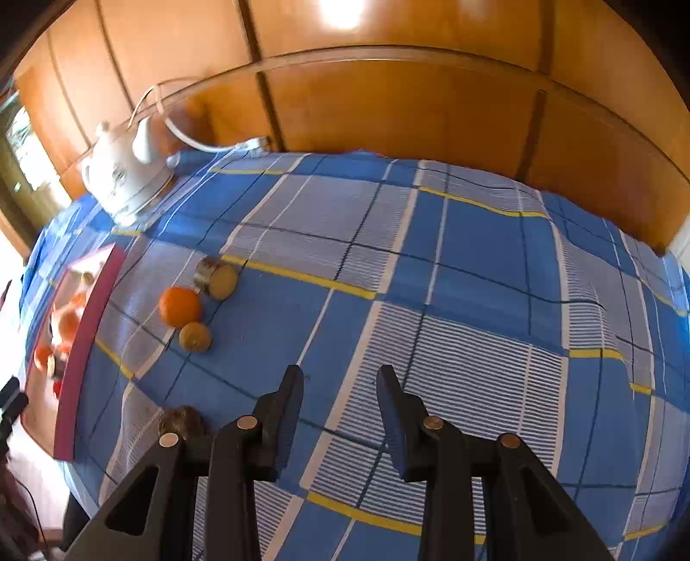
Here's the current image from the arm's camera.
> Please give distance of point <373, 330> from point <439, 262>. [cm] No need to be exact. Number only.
9
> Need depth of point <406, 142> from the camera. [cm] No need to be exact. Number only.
32
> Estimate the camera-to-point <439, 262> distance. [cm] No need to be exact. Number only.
22
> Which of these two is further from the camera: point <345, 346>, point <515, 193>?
point <515, 193>
